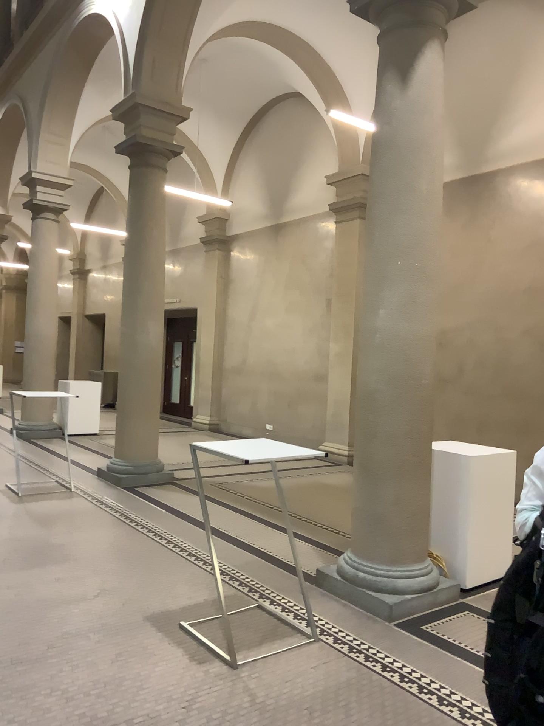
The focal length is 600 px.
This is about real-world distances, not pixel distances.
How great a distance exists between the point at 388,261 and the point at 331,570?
2186mm

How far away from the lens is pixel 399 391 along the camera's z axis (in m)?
4.06

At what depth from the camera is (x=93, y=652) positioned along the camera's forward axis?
321cm

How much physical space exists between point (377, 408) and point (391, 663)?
5.14ft

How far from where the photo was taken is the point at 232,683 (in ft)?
9.88

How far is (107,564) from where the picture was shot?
14.7 feet

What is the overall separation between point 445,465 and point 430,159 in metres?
2.19

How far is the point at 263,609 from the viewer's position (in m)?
3.88

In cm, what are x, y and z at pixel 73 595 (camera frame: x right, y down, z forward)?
(-127, 155, 390)

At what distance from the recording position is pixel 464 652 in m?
3.44

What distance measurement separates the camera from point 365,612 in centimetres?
388

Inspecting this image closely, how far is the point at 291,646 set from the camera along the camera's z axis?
134 inches

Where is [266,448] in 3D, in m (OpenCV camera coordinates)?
(-0.03, 0.54, 3.51)

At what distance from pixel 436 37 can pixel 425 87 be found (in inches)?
15.5

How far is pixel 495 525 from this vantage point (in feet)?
15.1

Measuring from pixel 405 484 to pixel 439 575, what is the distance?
0.75 m

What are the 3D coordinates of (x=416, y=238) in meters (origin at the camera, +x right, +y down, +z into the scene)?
(0.97, -0.78, 4.02)
